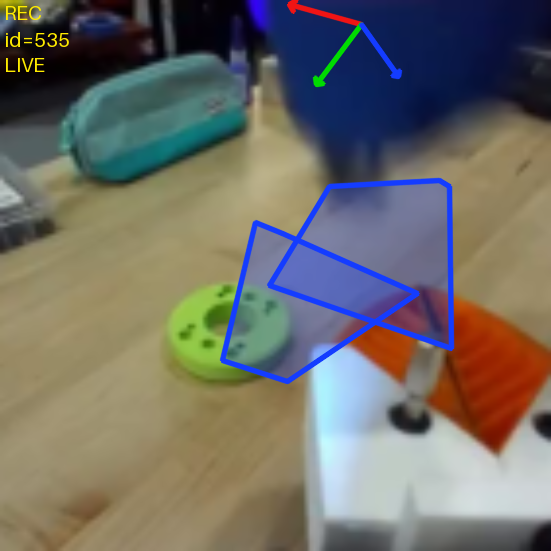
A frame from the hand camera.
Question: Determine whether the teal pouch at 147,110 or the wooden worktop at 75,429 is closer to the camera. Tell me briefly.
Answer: The wooden worktop, by the look of it.

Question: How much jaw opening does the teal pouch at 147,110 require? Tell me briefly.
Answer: Close to 104 mm.

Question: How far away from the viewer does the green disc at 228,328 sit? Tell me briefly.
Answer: About 421 mm.

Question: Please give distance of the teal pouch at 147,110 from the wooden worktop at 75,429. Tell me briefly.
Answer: About 391 mm, straight-line.

